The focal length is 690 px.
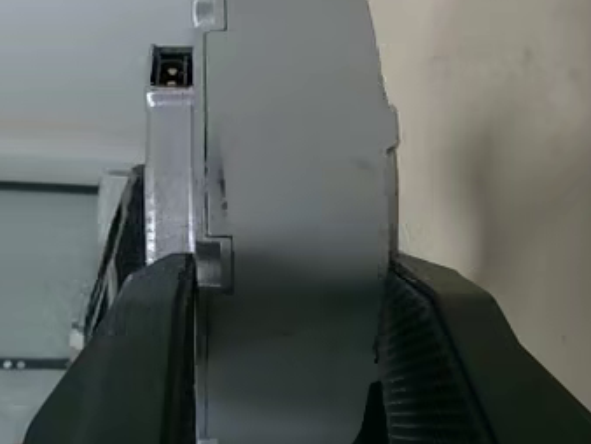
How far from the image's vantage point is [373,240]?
92 millimetres

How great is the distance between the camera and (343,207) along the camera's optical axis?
0.300 feet

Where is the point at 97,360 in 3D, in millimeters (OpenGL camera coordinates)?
(-20, -14, -69)

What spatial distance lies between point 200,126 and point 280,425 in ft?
0.150

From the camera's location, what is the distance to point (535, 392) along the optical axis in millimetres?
70

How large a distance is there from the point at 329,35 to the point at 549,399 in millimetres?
59

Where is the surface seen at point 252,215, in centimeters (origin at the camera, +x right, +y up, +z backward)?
(-0.6, 0.1, -8.9)

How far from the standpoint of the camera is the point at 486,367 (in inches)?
2.83

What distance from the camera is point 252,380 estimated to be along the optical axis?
99mm

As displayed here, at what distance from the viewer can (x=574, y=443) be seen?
0.220ft

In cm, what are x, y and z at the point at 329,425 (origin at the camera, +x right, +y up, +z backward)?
(0.5, -3.0, -10.6)

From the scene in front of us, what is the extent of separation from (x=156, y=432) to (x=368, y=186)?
0.045m

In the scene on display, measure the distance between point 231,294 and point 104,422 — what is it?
30 millimetres

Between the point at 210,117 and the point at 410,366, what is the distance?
4.0 centimetres

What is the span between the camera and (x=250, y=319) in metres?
0.092

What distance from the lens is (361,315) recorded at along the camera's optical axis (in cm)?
9.4

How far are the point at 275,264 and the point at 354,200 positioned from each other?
13mm

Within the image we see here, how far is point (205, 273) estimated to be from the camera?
88mm
